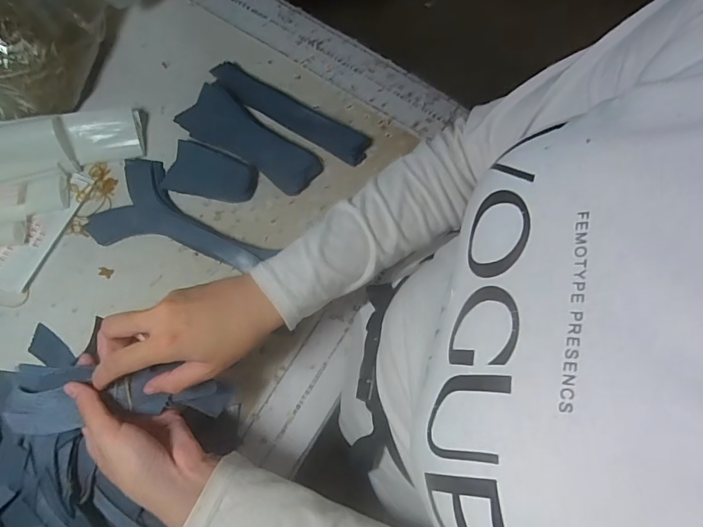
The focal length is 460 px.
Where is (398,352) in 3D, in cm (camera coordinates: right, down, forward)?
(3.2, 6.2, 32.1)

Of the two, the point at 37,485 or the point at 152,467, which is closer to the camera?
the point at 152,467

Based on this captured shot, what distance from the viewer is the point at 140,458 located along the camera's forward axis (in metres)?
0.299

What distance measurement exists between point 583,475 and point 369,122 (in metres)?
0.468

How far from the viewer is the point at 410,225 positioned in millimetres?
370

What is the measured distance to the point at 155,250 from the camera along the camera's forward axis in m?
0.493

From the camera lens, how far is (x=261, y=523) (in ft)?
1.015

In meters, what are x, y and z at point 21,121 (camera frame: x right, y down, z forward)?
(-0.354, -0.153, 0.464)

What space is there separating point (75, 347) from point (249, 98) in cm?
34.2

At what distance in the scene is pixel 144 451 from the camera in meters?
0.303

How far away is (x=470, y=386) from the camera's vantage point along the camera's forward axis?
0.687 feet

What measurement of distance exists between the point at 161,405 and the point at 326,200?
283 millimetres

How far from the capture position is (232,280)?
0.343m

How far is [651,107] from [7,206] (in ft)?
1.818

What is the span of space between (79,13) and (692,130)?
578 millimetres

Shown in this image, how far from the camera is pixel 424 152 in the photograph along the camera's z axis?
1.285 ft

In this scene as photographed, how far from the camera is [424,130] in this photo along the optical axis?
56.5 cm

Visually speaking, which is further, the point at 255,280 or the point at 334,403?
the point at 334,403

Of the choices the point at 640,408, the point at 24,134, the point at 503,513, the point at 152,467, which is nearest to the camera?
the point at 640,408

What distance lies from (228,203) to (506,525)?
16.85 inches

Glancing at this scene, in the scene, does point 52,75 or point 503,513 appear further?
point 52,75

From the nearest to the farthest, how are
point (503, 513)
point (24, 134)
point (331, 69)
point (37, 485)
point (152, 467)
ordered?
1. point (503, 513)
2. point (152, 467)
3. point (37, 485)
4. point (24, 134)
5. point (331, 69)

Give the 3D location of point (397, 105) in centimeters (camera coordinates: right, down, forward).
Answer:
(5.5, -19.4, 56.7)
